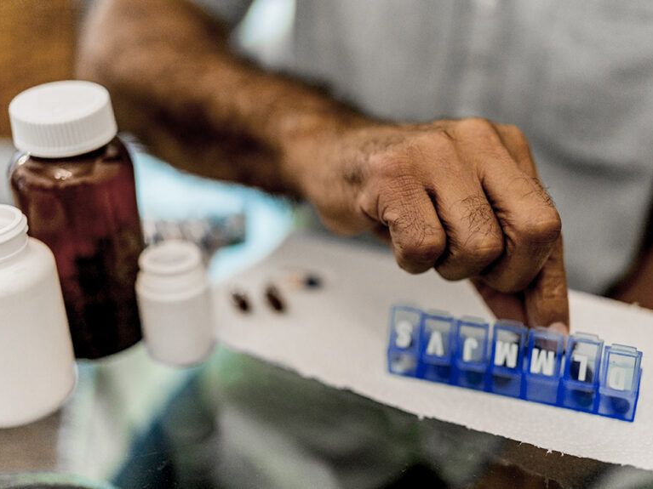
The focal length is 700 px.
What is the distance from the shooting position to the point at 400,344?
0.50 m

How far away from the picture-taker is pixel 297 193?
69 cm

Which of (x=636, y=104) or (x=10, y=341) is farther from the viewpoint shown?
(x=636, y=104)

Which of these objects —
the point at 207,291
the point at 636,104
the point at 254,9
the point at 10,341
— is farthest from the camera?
the point at 254,9

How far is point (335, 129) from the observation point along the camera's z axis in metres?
0.64

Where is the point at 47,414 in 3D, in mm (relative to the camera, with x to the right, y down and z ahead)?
(-189, 115, 484)

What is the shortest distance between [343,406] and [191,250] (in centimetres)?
16

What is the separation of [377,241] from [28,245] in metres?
0.40

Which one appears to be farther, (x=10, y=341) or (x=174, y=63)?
(x=174, y=63)

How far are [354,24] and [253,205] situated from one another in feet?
0.80

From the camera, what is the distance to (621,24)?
0.71 meters

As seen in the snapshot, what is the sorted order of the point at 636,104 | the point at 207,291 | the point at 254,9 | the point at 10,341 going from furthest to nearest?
1. the point at 254,9
2. the point at 636,104
3. the point at 207,291
4. the point at 10,341

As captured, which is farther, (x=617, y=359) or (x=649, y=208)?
(x=649, y=208)

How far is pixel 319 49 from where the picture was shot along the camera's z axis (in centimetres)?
88

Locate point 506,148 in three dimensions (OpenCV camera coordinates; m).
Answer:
(0.12, -0.06, 0.46)

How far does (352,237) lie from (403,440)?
32cm

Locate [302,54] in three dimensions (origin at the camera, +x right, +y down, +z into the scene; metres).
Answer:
(-0.03, -0.24, 0.90)

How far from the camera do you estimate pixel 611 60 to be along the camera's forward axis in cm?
72

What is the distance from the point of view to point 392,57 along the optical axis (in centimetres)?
81

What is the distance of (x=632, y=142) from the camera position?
28.7 inches

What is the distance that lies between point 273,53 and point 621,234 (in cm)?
51

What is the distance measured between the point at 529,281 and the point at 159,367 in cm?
28

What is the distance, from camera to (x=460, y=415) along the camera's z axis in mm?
476
